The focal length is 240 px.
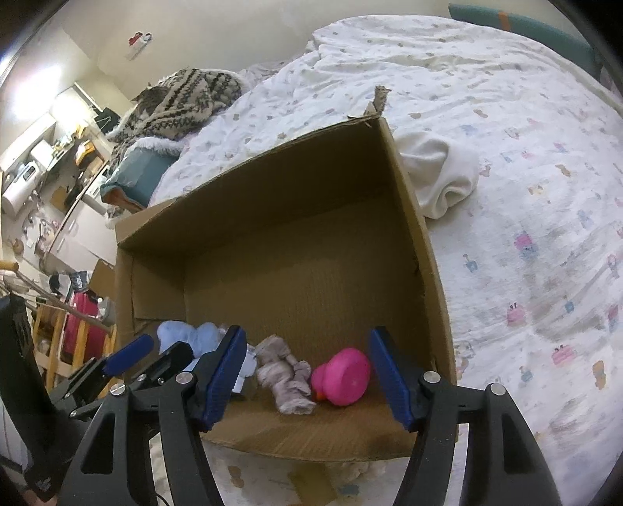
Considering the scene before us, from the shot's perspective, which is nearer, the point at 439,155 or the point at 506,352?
the point at 506,352

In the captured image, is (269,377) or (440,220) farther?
(440,220)

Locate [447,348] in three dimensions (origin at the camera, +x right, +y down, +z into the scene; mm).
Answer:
(60, 34, 88)

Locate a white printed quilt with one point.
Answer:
(526,195)

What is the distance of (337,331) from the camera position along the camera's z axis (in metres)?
0.205

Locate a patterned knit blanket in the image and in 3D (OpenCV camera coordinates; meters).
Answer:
[183,101], at (-0.439, -0.587, 0.595)

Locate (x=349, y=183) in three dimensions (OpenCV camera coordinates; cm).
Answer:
(3.1, -6.9, 18.1)

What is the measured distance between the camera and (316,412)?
0.172 m

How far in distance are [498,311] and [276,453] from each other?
205mm

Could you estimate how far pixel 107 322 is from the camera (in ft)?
3.703

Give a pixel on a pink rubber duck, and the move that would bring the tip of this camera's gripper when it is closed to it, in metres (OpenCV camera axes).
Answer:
(345, 376), offset (0.025, 0.041, 0.033)

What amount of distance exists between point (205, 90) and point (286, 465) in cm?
104.1

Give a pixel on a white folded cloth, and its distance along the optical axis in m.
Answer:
(440, 175), 0.186 m

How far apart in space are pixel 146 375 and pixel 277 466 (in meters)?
0.152

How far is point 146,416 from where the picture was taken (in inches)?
2.33

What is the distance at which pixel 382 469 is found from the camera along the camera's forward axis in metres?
0.133

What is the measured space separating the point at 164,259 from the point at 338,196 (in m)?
0.227

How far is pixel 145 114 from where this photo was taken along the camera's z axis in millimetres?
568

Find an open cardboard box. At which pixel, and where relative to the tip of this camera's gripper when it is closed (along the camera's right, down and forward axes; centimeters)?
(425, 249), offset (5.1, -4.6, -3.0)

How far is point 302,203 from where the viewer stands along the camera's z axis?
20.5 cm

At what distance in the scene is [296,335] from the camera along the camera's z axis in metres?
0.218

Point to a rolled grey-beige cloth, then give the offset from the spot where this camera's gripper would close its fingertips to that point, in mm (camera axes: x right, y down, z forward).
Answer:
[286,374], offset (-21, 56, 69)
